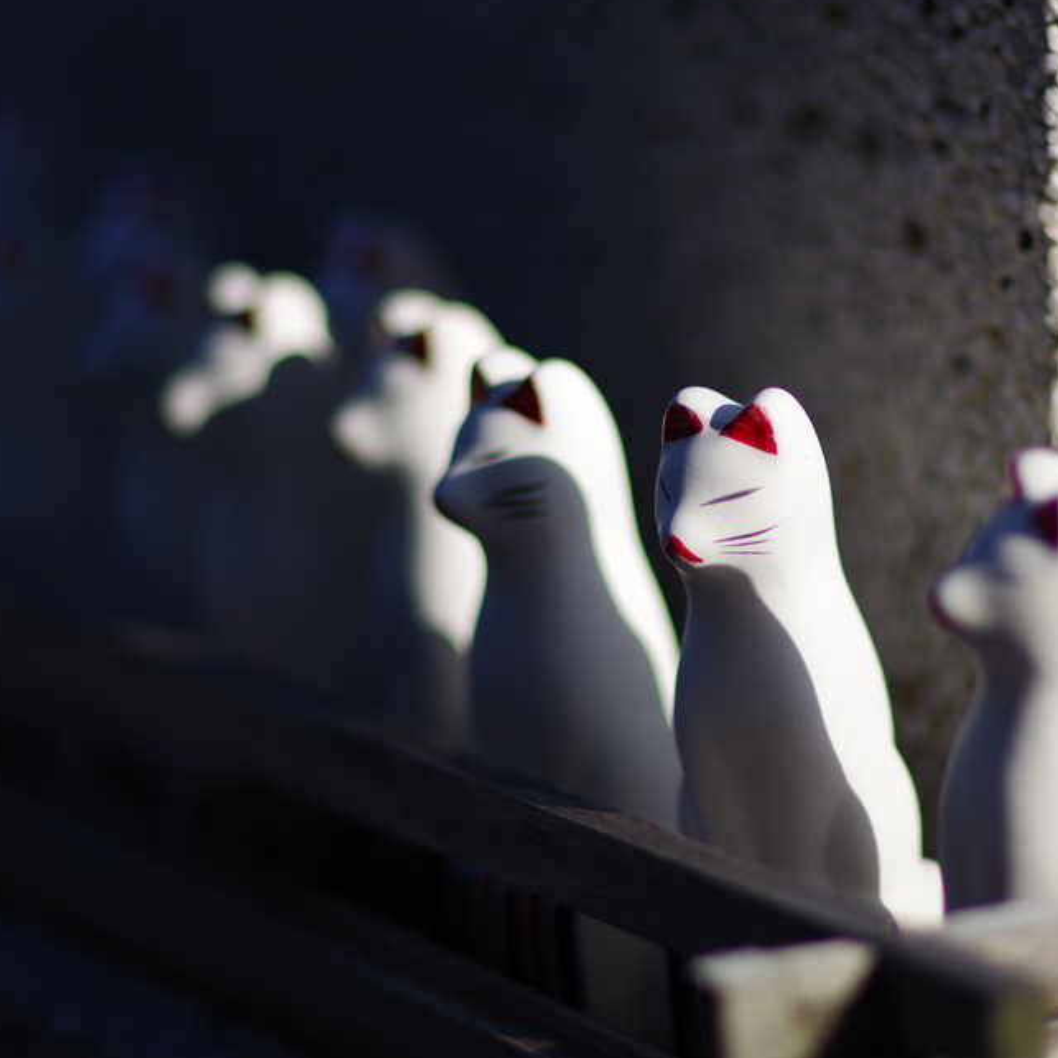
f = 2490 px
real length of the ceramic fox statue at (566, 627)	0.163 metres
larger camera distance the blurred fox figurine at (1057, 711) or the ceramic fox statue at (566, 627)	the ceramic fox statue
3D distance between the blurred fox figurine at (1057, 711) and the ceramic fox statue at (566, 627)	0.133 metres
